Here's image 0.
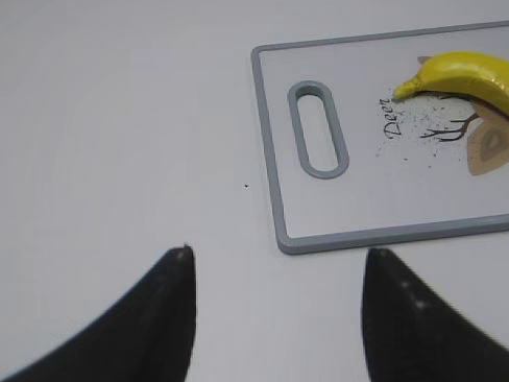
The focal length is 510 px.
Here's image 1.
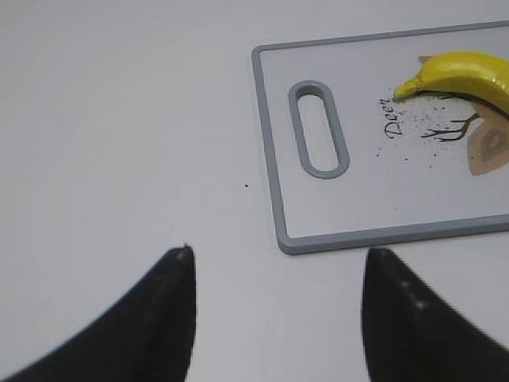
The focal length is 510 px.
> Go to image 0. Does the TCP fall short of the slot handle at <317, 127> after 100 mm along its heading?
yes
